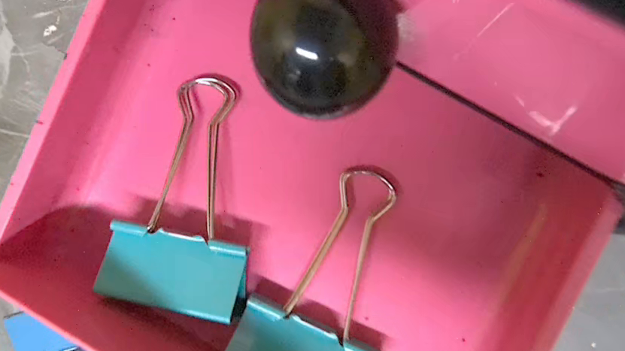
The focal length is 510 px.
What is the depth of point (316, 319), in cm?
18.2
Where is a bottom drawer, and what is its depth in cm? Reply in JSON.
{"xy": [491, 238], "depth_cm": 17.5}
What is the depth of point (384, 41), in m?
0.098
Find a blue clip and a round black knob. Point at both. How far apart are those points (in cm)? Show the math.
Blue clip: at (165, 269), depth ≈ 17.7 cm
Round black knob: at (326, 13), depth ≈ 9.3 cm
Difference across the image ≈ 7.7 cm
Depth difference = 17.7 - 9.3 = 8.4 cm
Straight-line distance = sqrt(difference across the image^2 + depth difference^2) = sqrt(7.7^2 + 8.4^2) = 11.4 cm
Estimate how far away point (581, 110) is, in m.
0.100
